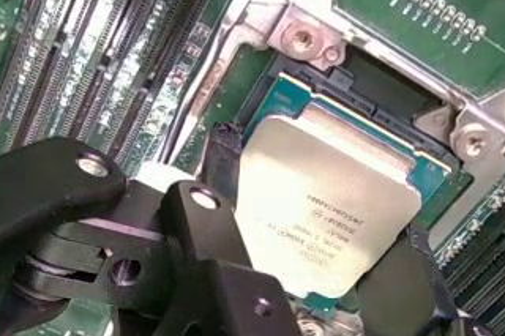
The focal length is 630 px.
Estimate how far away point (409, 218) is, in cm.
15.0
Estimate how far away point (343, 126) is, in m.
0.14
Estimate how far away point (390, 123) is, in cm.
14.6
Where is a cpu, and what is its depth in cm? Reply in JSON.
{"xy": [327, 193], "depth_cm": 14.7}
